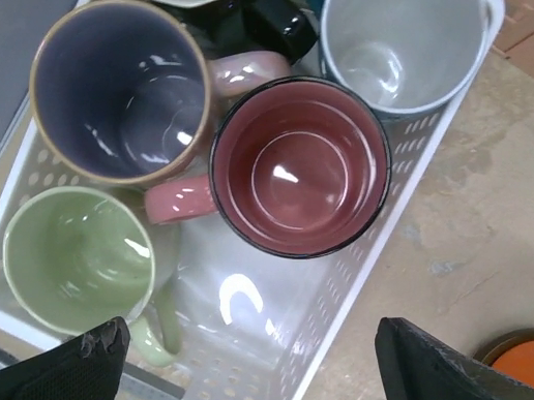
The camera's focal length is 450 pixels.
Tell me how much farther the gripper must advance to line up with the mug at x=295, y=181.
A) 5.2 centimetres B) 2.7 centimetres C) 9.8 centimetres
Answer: C
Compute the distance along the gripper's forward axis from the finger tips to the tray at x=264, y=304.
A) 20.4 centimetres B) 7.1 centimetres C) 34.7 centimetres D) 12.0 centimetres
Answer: D
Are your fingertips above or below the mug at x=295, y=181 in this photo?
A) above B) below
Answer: B
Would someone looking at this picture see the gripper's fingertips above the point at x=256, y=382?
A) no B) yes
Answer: B
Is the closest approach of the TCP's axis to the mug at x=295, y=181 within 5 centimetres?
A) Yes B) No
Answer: A
